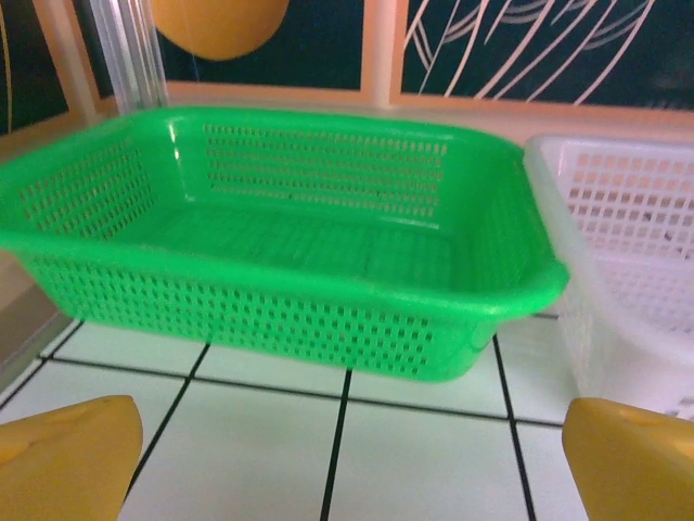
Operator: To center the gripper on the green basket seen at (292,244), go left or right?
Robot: Left.
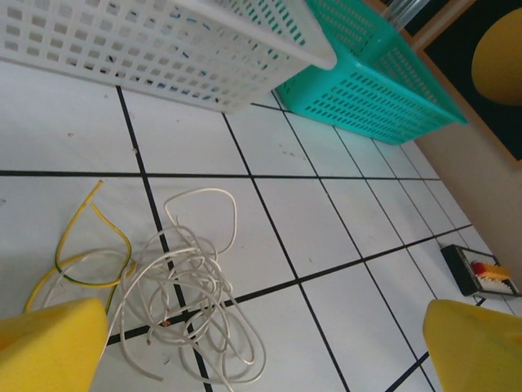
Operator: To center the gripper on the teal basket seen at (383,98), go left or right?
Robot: Right.
